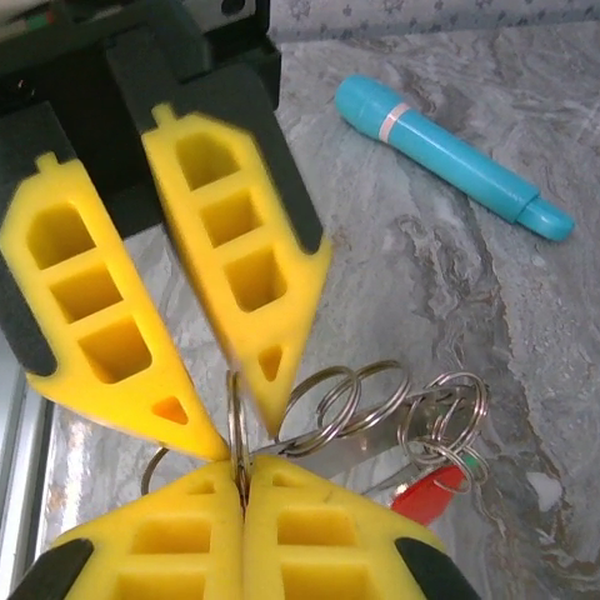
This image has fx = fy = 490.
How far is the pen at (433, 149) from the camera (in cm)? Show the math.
Actual size ≈ 23.6 cm
Edges: (338, 86), (566, 238)
Size in pixels = √((566 - 338)² + (238 - 86)²) = 274 px
Depth = focal length × actual size / size in pixels = 490 × 23.6 / 274 = 42.2 cm
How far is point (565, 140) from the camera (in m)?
0.46
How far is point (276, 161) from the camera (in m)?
0.10
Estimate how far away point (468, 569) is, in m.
0.26
